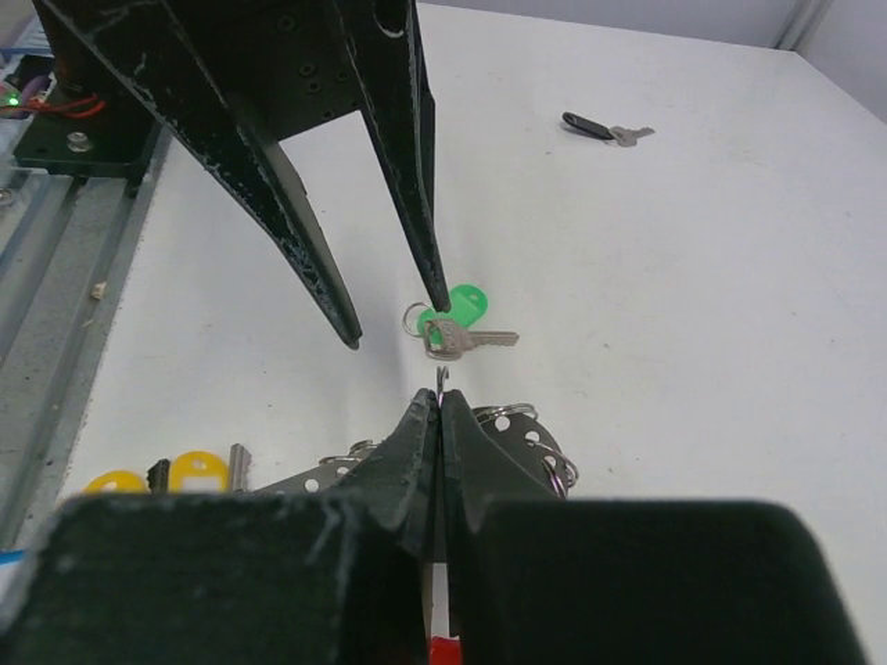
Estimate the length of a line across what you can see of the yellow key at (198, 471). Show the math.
True size ~ 2.1 cm
Edges: (171, 471), (227, 471)
Apparent size = 227 - 171 = 56 px
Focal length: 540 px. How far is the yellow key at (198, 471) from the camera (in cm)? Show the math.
Depth = focal length * true size / apparent size = 540 * 2.1 / 56 = 20.2 cm
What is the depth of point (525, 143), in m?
0.428
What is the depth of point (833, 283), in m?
0.375
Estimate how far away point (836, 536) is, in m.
0.246
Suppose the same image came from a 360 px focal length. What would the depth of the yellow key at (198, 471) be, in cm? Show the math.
Depth = focal length * true size / apparent size = 360 * 2.1 / 56 = 13.5 cm
